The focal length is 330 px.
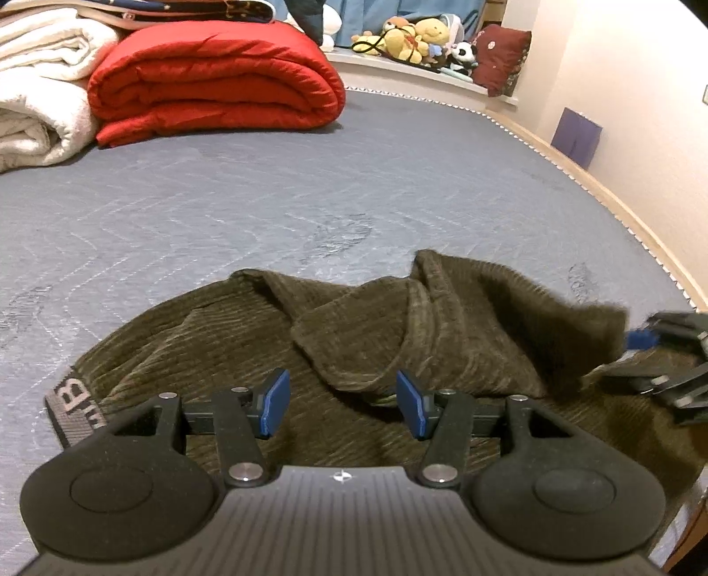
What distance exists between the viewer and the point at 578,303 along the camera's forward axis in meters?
0.418

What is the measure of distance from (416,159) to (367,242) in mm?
369

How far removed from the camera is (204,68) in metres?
0.499

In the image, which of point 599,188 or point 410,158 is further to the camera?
point 599,188

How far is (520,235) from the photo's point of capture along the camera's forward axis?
52.5 cm

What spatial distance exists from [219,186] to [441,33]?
1.381 metres

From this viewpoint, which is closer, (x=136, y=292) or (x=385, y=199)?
(x=136, y=292)

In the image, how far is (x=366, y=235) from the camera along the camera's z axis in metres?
0.440

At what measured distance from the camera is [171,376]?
0.643 ft

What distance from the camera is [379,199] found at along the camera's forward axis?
0.518 meters

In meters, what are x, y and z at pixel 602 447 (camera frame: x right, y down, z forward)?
(0.068, 0.040, 0.061)

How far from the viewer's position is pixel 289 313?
249 mm

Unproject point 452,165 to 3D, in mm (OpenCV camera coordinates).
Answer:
(247, -309, 701)

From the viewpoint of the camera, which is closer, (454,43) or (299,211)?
(299,211)

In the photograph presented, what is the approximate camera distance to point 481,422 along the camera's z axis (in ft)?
0.301

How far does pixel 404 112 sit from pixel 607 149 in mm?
987

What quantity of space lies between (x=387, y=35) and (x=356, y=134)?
90.6cm

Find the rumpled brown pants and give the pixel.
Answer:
[265, 336]
